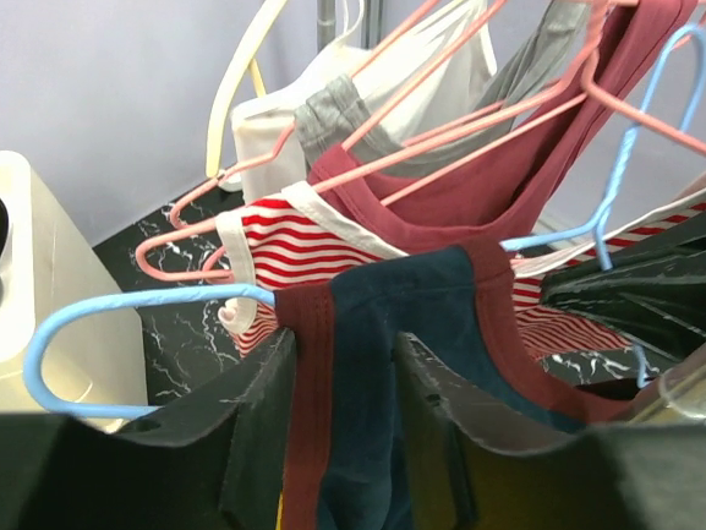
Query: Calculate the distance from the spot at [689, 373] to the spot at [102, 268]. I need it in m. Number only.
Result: 0.550
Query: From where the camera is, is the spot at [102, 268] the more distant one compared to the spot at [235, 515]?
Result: yep
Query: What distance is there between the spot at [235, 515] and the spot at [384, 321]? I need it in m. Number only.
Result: 0.103
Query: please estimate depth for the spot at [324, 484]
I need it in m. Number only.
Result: 0.204
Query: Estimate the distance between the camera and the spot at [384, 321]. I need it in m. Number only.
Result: 0.167
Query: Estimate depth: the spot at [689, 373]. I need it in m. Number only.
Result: 0.185
